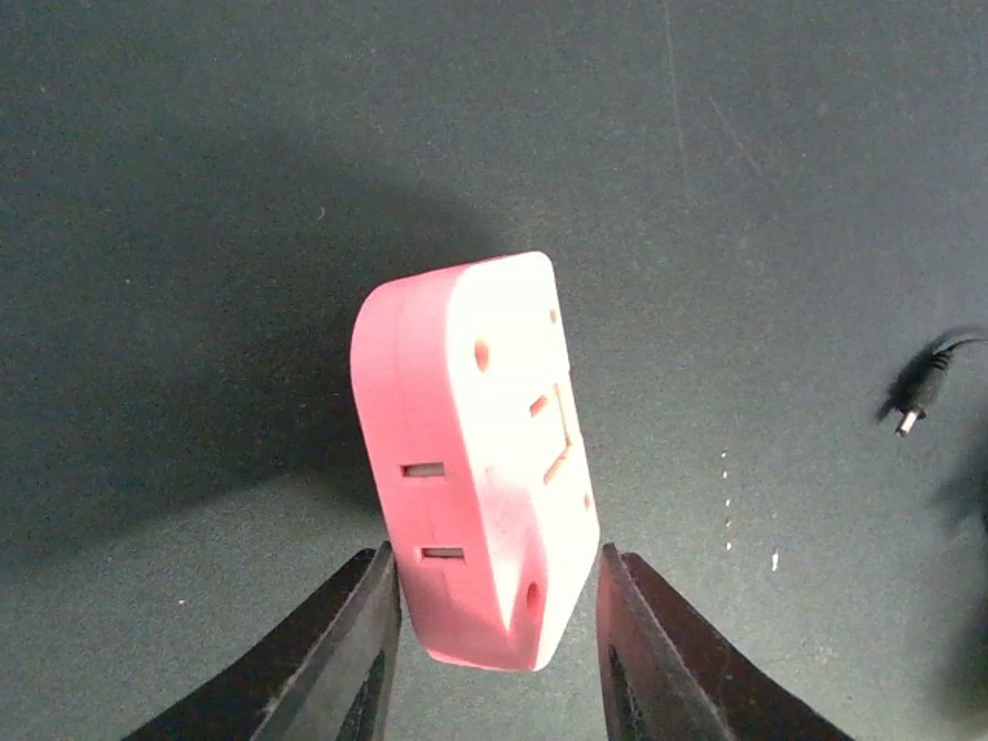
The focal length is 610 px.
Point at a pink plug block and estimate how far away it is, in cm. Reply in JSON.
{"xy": [457, 354], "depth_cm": 8.0}
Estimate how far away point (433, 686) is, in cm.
13.3
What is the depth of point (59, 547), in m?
0.101
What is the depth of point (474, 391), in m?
0.083
